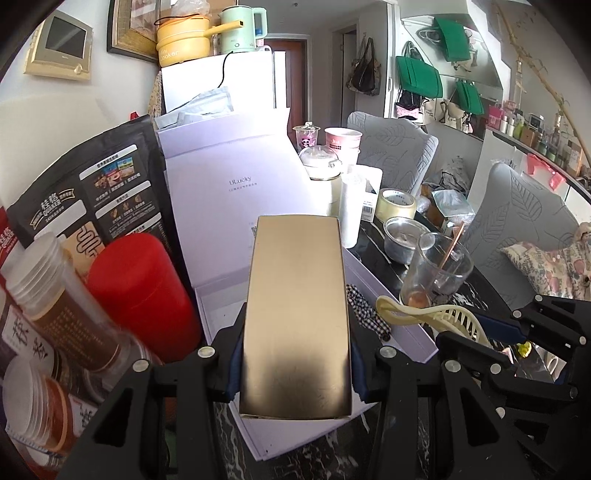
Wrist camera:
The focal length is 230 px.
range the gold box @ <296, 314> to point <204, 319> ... 20 centimetres
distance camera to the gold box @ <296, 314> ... 9 centimetres
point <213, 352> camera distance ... 8 centimetres
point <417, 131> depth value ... 56 centimetres
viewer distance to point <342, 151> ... 46 centimetres
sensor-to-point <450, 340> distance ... 11 centimetres
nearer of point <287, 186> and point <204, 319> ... point <204, 319>
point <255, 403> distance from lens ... 7 centimetres
